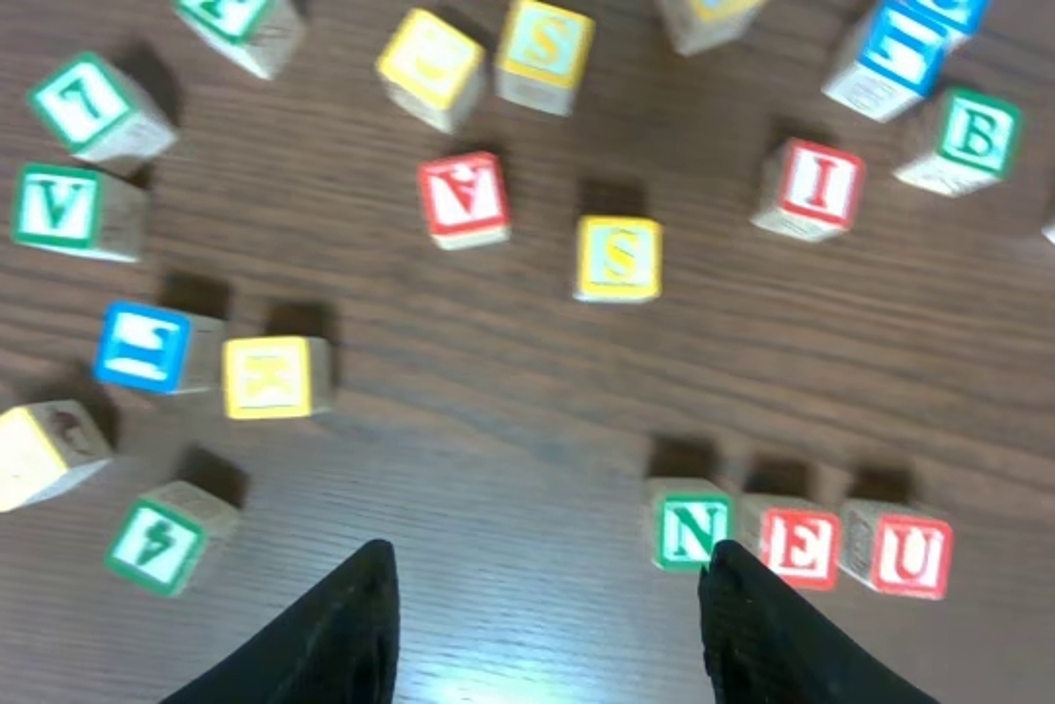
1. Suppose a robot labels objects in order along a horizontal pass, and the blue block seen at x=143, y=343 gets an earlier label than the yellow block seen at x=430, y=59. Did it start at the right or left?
left
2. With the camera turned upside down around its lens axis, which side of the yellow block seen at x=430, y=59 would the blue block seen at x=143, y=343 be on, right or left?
right
